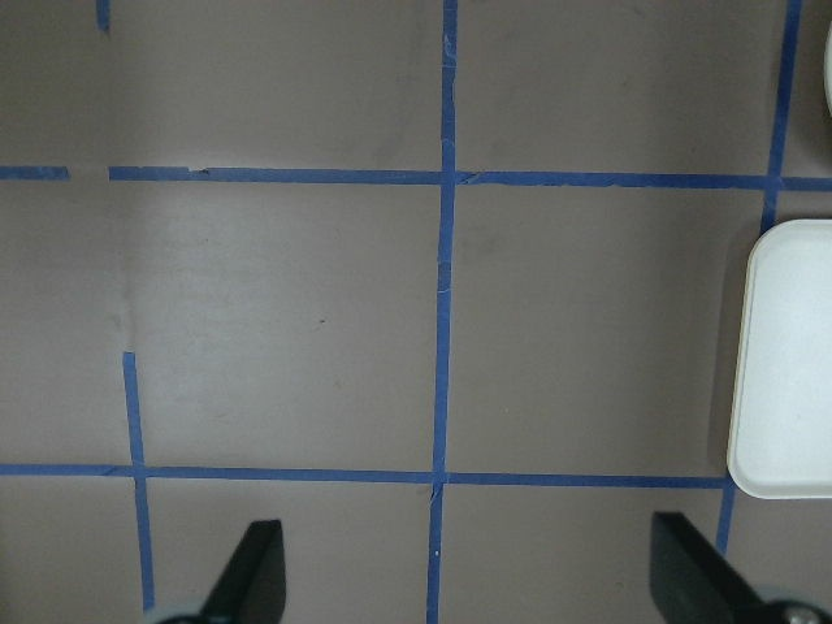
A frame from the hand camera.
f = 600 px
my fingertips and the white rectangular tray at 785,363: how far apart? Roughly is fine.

Straight-line range from the fingertips to the white rectangular tray at 785,363: 413 mm.

